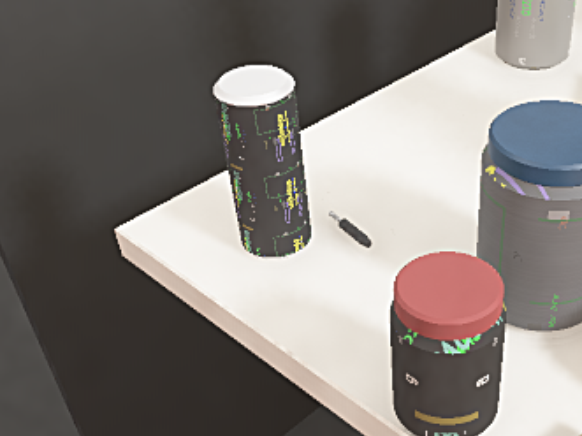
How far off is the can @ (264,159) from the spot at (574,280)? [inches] 8.5 inches
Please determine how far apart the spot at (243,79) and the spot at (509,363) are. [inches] 9.9 inches
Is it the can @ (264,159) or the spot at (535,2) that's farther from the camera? The spot at (535,2)
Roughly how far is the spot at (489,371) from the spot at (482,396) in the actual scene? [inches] 0.7 inches
